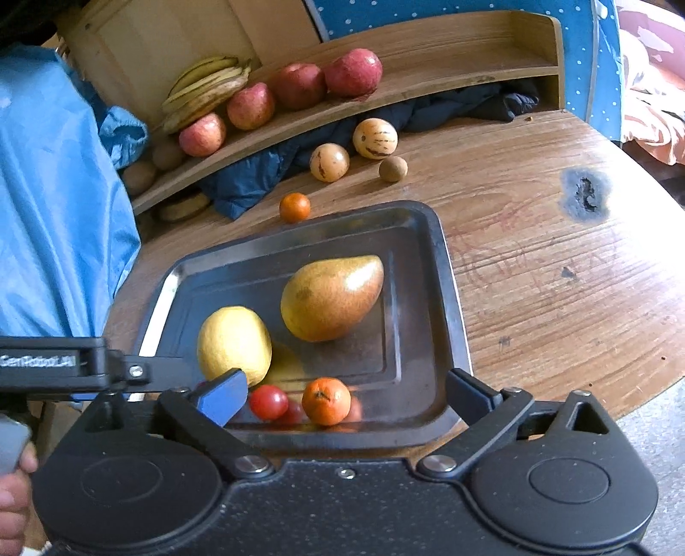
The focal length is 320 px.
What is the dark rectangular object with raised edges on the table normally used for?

It is normally used for holding, carrying or baking food.

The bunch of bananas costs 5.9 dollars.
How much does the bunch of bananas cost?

5.9 dollars

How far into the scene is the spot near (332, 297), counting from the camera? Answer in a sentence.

The spot near (332, 297) has a depth from the camera of 19.3 cm.

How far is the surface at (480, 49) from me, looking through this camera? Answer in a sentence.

The camera is separated from the surface at (480, 49) by 33.2 cm.

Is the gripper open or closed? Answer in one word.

Open

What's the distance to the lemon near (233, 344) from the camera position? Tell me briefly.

The depth of the lemon near (233, 344) is 19.8 cm.

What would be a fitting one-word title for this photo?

Fruit

